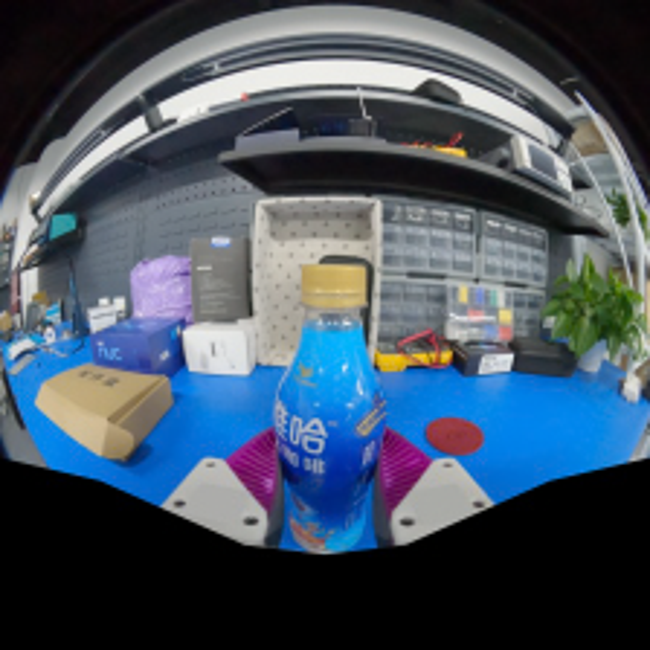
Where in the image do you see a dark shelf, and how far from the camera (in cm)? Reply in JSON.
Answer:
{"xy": [407, 166], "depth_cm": 45.0}

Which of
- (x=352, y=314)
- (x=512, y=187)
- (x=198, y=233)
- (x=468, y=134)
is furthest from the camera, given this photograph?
(x=198, y=233)

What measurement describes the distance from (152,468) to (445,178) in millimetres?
772

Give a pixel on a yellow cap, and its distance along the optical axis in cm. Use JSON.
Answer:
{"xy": [335, 285], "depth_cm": 9.2}

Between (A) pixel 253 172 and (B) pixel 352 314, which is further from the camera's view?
(A) pixel 253 172

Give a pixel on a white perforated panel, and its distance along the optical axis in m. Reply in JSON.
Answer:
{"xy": [285, 268], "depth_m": 0.560}

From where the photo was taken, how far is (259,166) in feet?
1.554

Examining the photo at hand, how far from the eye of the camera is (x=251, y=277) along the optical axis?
56.0cm

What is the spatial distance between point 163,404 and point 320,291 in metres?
0.366

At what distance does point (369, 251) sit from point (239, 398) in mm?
403

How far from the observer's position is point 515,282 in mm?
549

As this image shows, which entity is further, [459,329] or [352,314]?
[459,329]

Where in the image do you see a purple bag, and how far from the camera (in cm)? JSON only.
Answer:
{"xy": [163, 285], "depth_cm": 52.8}

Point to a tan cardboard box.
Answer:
(105,410)

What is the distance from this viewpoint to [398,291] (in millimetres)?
581

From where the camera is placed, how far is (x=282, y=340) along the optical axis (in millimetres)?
600

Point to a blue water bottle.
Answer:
[329,422]

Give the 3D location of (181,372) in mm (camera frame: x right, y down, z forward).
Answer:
(-314, 107, 477)

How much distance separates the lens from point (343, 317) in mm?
98

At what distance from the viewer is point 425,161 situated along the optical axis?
392mm

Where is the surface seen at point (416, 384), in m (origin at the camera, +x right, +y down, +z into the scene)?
(0.171, 0.116, 0.454)

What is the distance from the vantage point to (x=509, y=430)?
0.276 metres

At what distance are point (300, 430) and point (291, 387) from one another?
1.8 cm
